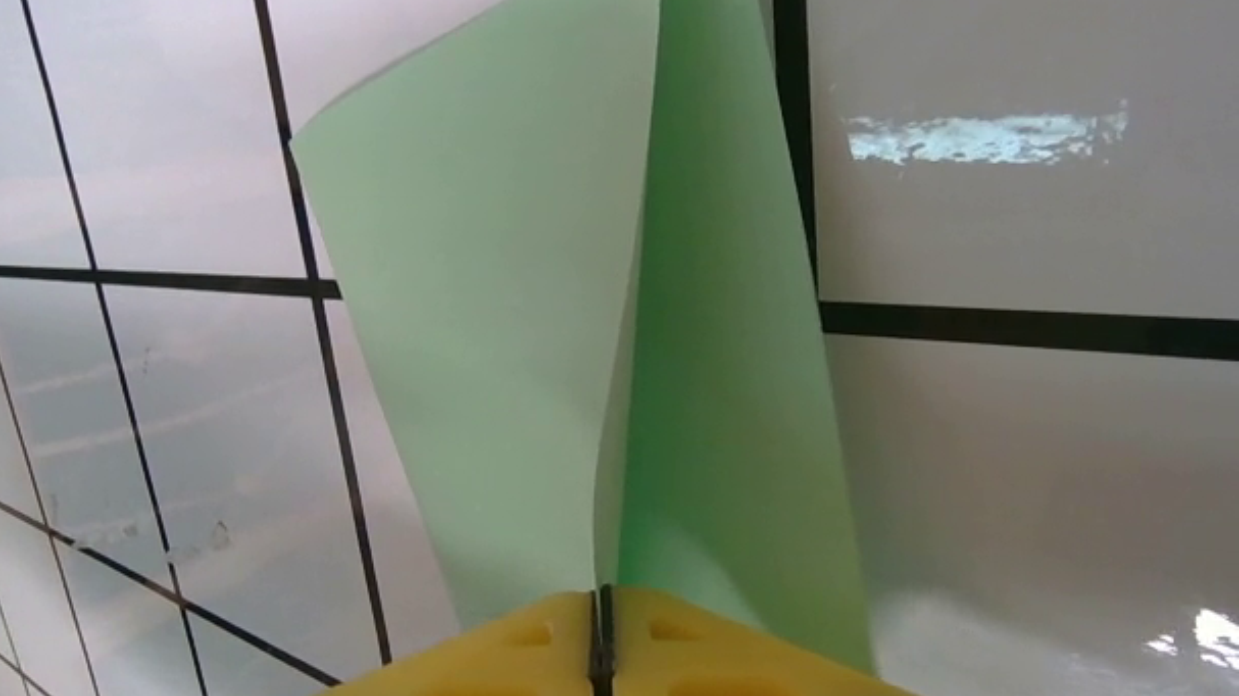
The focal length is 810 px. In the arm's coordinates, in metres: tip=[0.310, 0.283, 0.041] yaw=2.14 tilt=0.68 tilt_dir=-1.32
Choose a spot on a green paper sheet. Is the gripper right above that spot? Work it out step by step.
Green paper sheet: pixel (737, 525)
Spot straight below the gripper: (717, 537)
Error right in the image: about 0.003 m
Error up in the image: about 0.003 m
Image right, in the arm's axes = (cos(yaw), sin(yaw)) = (cos(2.14), sin(2.14)) = (-0.539, 0.842)
Image up, in the arm's axes = (-sin(yaw), cos(yaw)) = (-0.842, -0.539)
Move = error right * image right + error up * image up = 0.003 * (-0.539, 0.842) + 0.003 * (-0.842, -0.539) = (-0.004, 0.001) m
Goal = tip + move = (0.310, 0.283) + (-0.004, 0.001) = (0.306, 0.284) m
Length of the move = sqrt((-0.004)^2 + 0.001^2) = 0.004 m
Lined up (within 0.02 m)? 0.004 < 0.02, so yes
